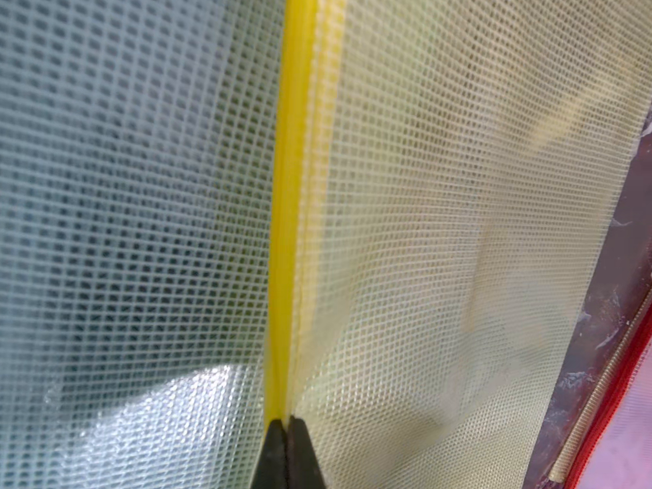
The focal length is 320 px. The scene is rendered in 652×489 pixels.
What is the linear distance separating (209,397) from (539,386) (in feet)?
0.730

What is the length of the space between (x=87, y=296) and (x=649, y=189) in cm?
32.3

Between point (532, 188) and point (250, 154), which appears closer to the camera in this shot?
point (250, 154)

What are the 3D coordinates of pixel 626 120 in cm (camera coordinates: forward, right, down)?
(20.1, 16.2, -6.4)

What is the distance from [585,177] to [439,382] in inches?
5.15

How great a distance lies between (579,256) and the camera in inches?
8.41

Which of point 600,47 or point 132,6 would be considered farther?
point 600,47

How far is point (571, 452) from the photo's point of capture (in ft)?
0.985

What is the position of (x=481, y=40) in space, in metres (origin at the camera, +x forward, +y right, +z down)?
(0.122, 0.053, -0.067)

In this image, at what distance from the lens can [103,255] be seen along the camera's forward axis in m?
0.078

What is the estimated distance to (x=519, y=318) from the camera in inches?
7.56

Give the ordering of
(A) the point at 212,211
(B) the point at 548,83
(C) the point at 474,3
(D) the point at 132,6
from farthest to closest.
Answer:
(B) the point at 548,83 → (C) the point at 474,3 → (A) the point at 212,211 → (D) the point at 132,6

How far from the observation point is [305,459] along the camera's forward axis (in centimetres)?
7.5

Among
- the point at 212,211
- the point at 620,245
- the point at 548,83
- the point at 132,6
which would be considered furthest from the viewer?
the point at 620,245

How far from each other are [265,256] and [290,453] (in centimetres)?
5.3

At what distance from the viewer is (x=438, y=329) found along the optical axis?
14.9 cm

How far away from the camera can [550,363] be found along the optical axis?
23.3 cm

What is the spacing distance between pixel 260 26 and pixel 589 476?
44.1 centimetres

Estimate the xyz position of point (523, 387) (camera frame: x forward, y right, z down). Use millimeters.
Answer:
(221, 121, 84)

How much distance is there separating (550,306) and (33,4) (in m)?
0.256

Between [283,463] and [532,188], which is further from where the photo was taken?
[532,188]

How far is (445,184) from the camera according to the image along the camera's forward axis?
12.9 cm

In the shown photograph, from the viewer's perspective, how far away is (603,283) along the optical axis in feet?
0.802
